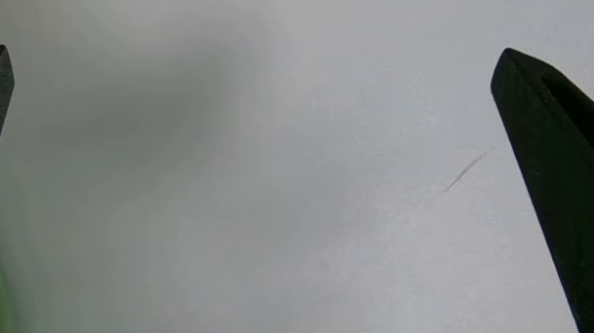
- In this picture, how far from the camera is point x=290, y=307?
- 10.8 in
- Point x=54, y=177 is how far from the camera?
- 10.3 in
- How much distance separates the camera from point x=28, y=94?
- 10.2 in
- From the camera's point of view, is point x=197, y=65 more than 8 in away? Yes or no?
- yes
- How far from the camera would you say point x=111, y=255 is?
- 10.5 in
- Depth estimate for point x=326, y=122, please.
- 10.8 in
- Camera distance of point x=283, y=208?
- 10.7 in
